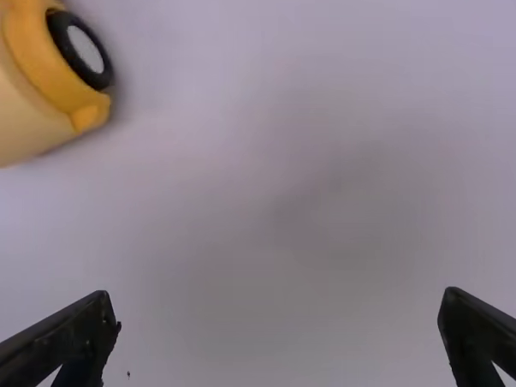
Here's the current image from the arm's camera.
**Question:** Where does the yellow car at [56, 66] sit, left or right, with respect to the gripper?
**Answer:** Left.

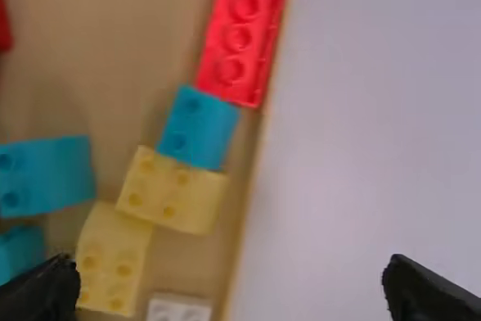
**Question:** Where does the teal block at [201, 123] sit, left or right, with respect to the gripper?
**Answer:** Left.

